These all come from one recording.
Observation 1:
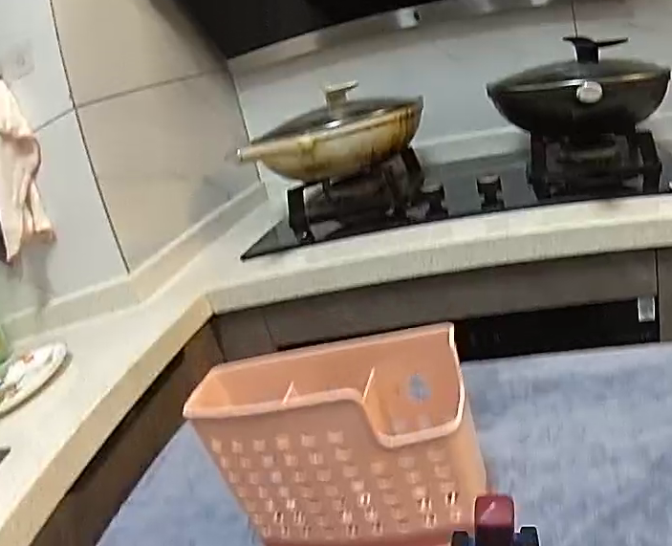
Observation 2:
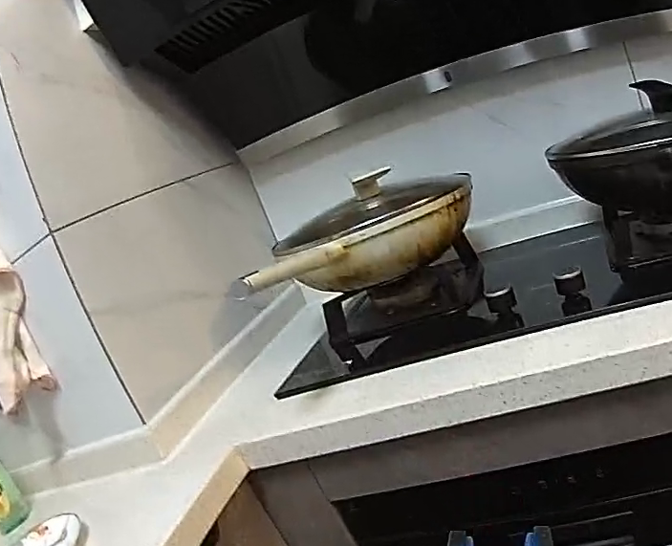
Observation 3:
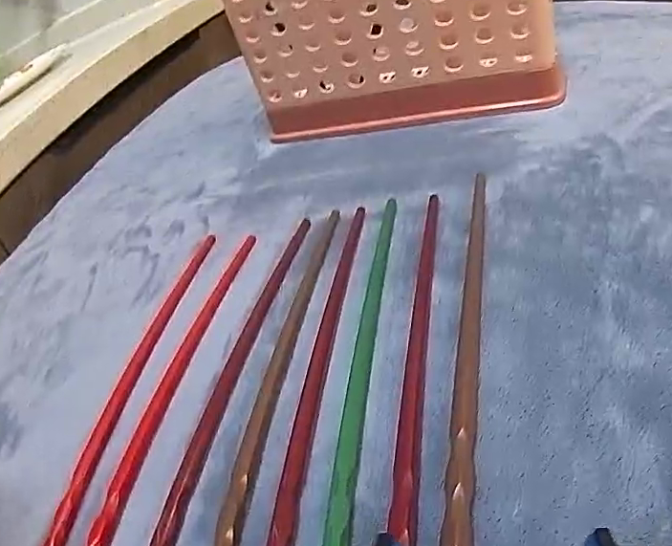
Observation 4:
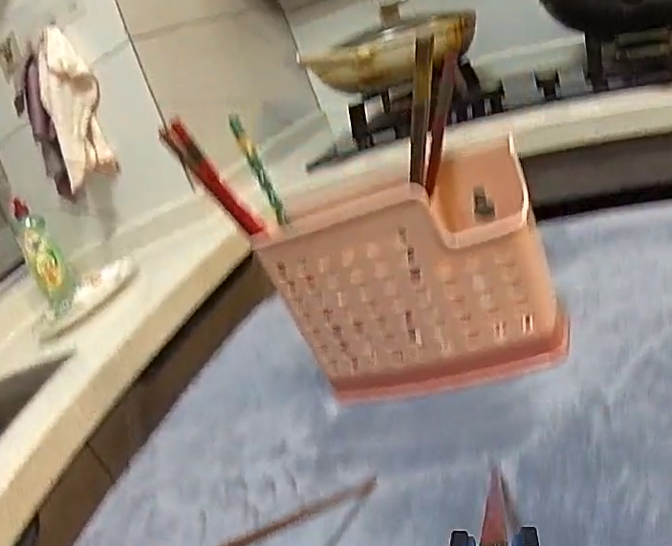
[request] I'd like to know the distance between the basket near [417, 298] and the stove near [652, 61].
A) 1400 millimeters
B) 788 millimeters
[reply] B)
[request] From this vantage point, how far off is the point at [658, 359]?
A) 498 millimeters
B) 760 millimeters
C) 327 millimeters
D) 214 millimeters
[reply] C)
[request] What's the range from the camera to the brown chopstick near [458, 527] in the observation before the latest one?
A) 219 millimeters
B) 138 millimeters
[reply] B)
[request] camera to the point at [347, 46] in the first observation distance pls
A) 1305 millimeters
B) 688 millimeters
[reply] A)
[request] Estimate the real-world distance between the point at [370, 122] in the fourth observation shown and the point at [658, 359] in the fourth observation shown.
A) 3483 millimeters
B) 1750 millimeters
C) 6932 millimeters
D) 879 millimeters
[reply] D)
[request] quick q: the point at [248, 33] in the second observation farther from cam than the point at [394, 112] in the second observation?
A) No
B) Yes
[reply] A)
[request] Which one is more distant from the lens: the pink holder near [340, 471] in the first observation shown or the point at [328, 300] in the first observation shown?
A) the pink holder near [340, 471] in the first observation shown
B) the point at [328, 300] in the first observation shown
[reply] B)
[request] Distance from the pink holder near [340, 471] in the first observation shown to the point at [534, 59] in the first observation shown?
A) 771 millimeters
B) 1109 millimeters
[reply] B)
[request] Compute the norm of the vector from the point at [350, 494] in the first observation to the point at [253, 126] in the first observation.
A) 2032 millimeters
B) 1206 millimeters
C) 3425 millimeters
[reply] B)
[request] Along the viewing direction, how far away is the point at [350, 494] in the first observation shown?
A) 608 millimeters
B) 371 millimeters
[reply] B)
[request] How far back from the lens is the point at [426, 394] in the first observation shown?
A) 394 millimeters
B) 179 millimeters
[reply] A)
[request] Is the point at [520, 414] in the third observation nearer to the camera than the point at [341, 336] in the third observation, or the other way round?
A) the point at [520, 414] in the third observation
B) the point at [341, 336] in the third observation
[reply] A)
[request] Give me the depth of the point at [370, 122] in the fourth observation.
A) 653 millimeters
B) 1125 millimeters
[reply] B)
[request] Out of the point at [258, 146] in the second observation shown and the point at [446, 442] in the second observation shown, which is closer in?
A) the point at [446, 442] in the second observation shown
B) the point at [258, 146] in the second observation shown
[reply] A)
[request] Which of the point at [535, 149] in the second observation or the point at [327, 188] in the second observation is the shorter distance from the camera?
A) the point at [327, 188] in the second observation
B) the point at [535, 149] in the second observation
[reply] B)
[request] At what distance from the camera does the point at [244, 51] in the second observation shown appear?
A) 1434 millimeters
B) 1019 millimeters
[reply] B)
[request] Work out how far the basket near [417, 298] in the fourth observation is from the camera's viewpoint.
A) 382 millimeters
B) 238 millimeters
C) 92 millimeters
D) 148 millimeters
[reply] A)
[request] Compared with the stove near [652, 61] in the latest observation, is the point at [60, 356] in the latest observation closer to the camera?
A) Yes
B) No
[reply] A)
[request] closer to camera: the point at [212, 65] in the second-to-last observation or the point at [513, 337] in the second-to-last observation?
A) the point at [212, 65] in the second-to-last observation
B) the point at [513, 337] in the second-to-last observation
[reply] B)
